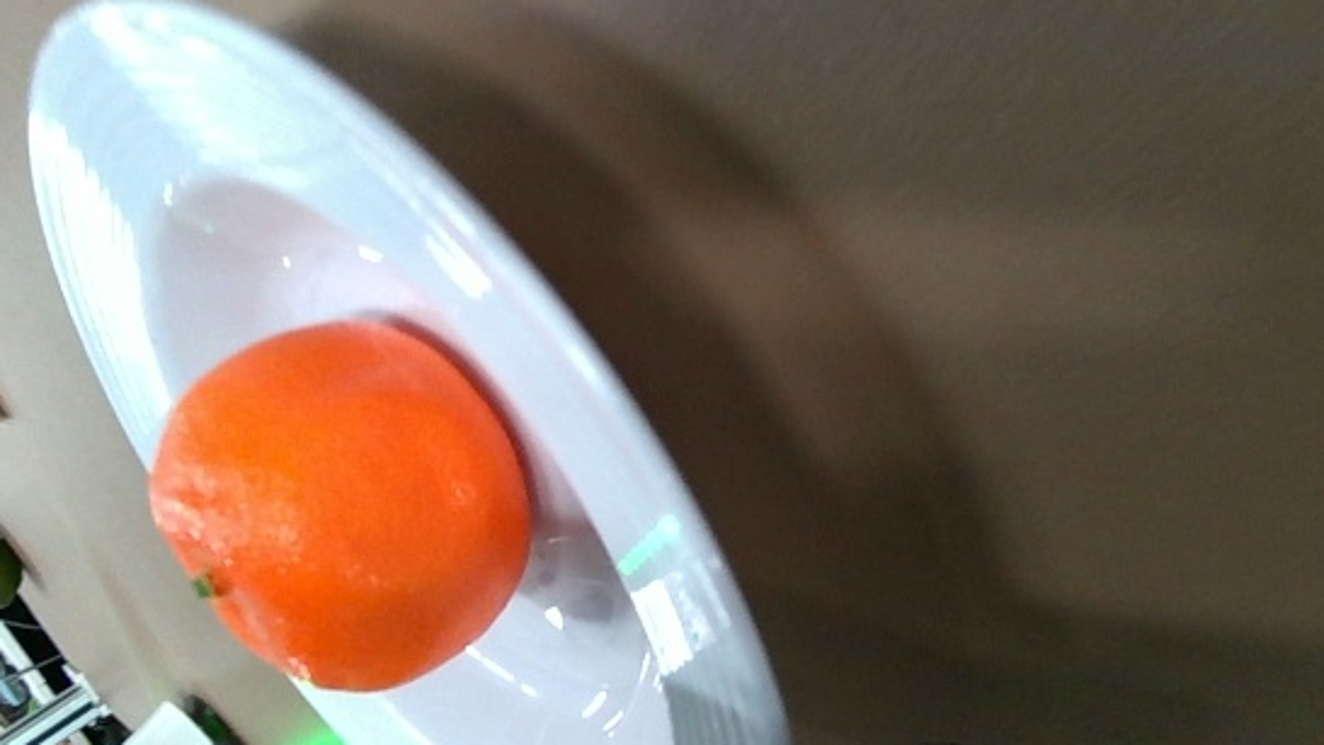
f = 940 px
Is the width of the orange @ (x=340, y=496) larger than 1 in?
yes
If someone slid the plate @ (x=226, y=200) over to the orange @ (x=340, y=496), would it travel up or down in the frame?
down
